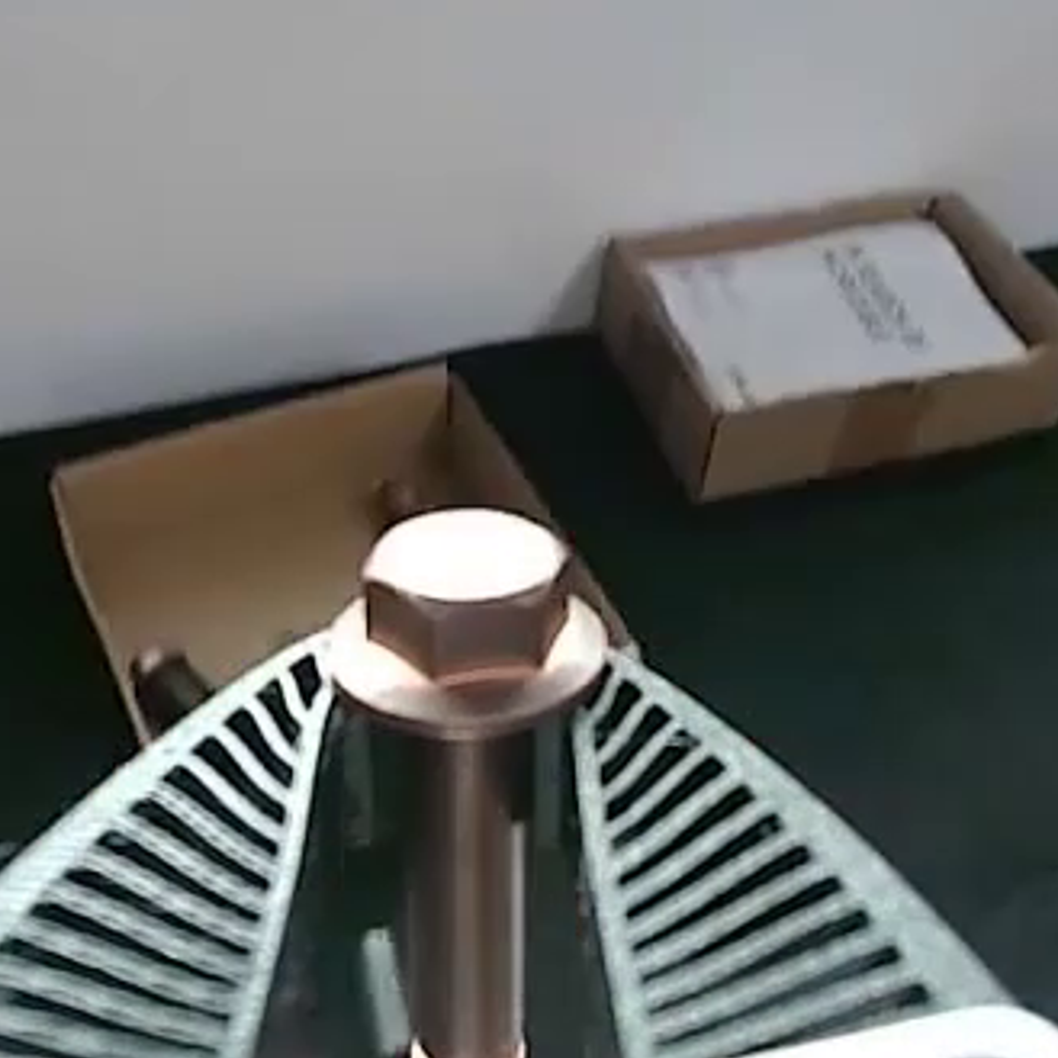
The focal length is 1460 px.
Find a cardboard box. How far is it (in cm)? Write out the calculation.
Pixel: (840, 429)
Edges: (628, 376), (1057, 293)
Size in the image = √((1057 − 628)² + (376 − 293)²) = 437 px
Physical size ≈ 18.9 cm
Distance from the camera = focal length × physical size / size in the image = 1460 × 18.9 / 437 = 63.1 cm
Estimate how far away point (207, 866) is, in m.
0.093
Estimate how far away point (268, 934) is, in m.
0.089
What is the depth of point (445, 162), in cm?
55.7
